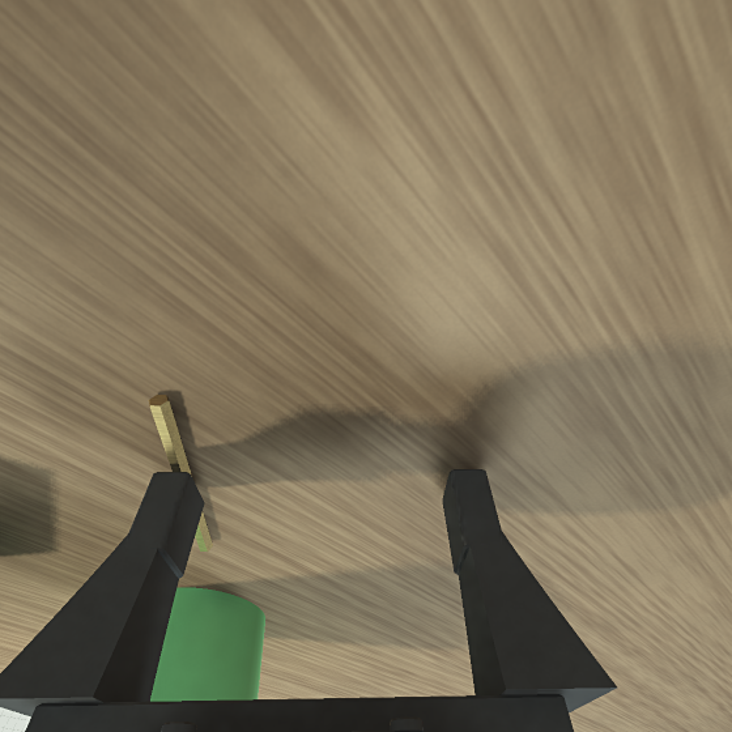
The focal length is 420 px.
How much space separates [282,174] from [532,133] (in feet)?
0.125

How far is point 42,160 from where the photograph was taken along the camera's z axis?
0.066 metres

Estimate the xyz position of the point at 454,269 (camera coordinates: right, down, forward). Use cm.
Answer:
(1.6, -1.7, 7.6)

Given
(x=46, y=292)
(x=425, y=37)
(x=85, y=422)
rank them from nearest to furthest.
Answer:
(x=425, y=37) → (x=46, y=292) → (x=85, y=422)

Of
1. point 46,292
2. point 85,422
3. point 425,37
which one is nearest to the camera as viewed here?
point 425,37

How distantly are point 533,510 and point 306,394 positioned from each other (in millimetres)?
79

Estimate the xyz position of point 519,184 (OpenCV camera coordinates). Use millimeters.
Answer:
(24, -29, 66)

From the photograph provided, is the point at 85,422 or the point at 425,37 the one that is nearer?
the point at 425,37

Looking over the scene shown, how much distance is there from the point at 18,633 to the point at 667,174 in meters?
0.314

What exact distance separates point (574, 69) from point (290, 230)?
47 millimetres

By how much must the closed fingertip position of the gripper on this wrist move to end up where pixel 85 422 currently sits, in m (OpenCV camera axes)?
(-0.059, -0.019, -0.009)

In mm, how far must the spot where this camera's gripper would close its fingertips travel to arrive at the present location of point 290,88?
91

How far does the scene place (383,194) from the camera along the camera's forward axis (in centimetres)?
6.7

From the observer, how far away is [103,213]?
0.071 m

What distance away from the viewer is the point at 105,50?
0.057 metres

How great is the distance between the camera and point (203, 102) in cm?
6.0

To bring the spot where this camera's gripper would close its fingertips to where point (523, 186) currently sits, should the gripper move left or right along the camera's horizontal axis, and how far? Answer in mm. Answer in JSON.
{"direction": "right", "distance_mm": 37}

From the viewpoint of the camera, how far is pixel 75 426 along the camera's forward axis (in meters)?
0.107

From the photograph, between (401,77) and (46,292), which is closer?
(401,77)

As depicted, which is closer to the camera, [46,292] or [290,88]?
[290,88]

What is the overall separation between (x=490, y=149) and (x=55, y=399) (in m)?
0.109

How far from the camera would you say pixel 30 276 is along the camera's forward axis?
7.9 centimetres

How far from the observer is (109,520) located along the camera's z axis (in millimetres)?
137

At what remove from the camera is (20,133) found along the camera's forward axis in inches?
2.50

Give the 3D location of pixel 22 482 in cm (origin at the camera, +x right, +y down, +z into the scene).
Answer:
(-10.2, 3.5, 12.4)
